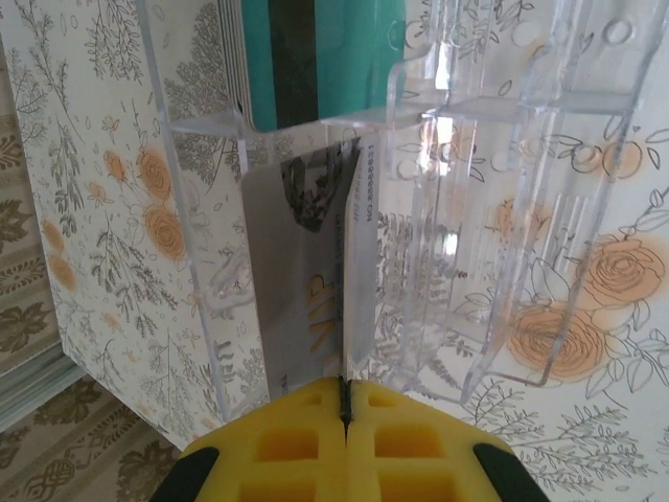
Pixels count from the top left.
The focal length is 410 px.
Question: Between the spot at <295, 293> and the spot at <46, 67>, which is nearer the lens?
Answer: The spot at <295, 293>.

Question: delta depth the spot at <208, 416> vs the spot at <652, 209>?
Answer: 22.6 cm.

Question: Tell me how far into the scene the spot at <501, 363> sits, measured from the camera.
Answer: 19.2 cm.

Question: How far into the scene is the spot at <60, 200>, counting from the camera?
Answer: 32.6 cm.

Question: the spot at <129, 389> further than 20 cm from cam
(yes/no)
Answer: Yes.

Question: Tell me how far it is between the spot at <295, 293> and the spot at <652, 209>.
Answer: 12.4 cm.

